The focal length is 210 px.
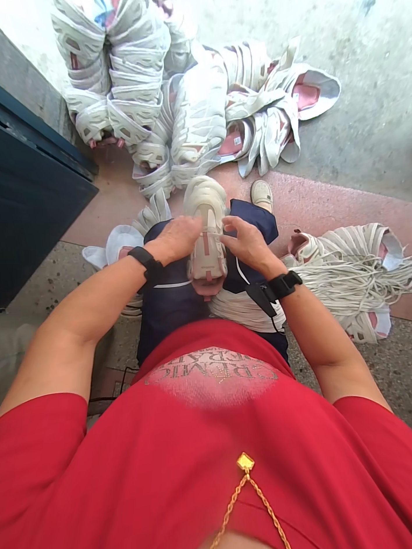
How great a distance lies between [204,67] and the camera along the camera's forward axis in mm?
811

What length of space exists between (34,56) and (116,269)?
143.3 cm

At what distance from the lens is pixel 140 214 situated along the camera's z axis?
0.754 meters

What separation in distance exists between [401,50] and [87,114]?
1.544 m

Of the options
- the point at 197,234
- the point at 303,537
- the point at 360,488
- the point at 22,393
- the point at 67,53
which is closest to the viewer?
the point at 303,537

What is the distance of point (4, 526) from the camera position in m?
0.130

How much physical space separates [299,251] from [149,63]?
81.7 cm

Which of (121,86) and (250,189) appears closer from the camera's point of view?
(121,86)

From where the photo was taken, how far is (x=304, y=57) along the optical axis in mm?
1011

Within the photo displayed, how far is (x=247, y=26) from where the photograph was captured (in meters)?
1.022

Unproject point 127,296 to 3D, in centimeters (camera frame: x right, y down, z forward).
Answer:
(-12.1, 3.4, 31.7)

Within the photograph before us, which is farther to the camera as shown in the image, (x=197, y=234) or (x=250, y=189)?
(x=250, y=189)

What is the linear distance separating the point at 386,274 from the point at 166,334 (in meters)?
1.000

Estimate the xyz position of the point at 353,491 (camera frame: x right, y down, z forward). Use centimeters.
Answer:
(11.4, 16.7, 15.9)

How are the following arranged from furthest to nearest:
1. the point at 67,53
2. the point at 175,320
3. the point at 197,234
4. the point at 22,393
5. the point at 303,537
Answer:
the point at 67,53 → the point at 175,320 → the point at 197,234 → the point at 22,393 → the point at 303,537

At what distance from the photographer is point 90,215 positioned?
3.079ft

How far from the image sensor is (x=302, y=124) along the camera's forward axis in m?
0.955

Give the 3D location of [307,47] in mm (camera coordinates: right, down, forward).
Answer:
(502, -1122, 1019)

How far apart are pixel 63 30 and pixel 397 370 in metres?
1.824

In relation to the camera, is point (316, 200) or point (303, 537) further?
point (316, 200)

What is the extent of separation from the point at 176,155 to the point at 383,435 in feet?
2.878

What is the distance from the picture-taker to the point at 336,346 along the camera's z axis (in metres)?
0.299

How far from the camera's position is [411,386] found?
3.388 feet
